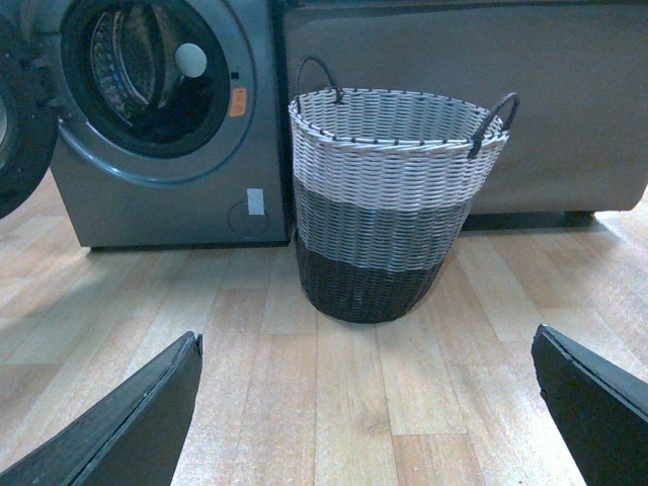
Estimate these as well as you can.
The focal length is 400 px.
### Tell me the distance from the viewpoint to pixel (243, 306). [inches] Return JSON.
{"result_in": 36.3}

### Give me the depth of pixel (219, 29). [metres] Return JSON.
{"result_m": 0.813}

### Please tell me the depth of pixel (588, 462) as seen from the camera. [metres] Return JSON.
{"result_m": 0.080}

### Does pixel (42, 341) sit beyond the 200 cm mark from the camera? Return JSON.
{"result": false}

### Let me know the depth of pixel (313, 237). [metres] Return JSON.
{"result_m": 0.801}

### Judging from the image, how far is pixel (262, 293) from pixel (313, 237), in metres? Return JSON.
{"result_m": 0.238}

